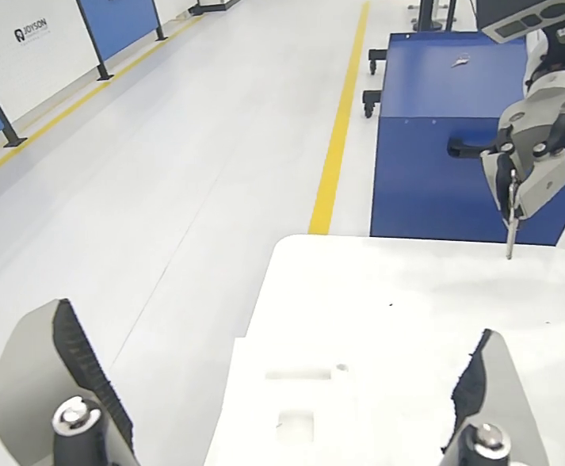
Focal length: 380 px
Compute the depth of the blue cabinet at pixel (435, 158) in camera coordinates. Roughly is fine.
Close to 0.8 m.
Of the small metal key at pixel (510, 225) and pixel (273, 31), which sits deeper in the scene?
The more distant is pixel (273, 31).
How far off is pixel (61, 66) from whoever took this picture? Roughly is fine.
Around 3.7 m.
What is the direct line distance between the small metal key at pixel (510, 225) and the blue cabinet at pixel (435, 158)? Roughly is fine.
Close to 0.5 m.
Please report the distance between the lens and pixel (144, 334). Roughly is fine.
Estimated at 1.4 m.
